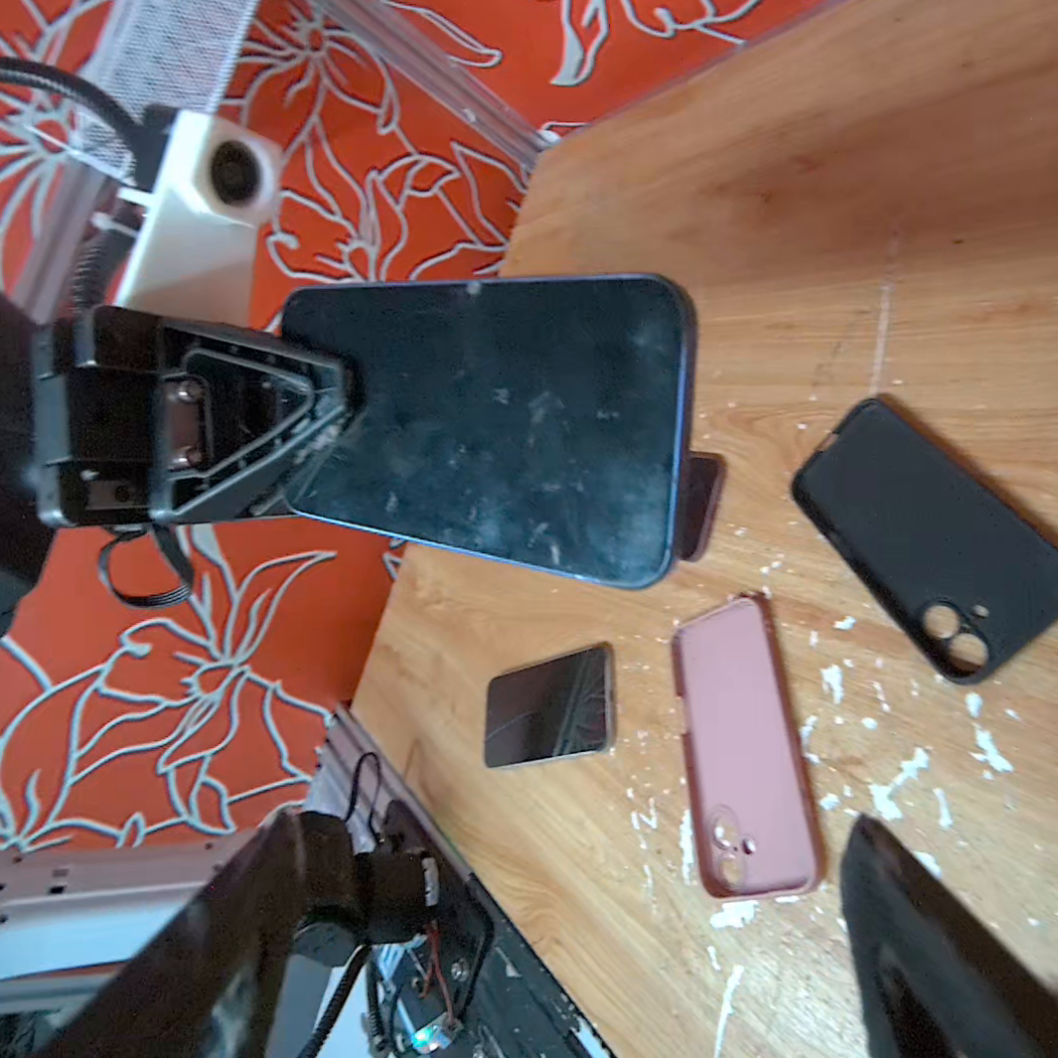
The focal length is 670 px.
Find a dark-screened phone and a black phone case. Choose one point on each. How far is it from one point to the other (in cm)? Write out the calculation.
Dark-screened phone: at (496, 424), depth ≈ 18.2 cm
Black phone case: at (933, 535), depth ≈ 34.7 cm
Difference across the image ≈ 21.3 cm
Depth difference = 34.7 - 18.2 = 16.5 cm
Distance = √(difference across the image² + depth difference²) = √(21.3² + 16.5²) = 26.9 cm
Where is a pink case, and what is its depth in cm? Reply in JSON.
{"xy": [744, 742], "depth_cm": 39.2}
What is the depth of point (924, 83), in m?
0.44
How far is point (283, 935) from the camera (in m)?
0.09
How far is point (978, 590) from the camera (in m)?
0.32
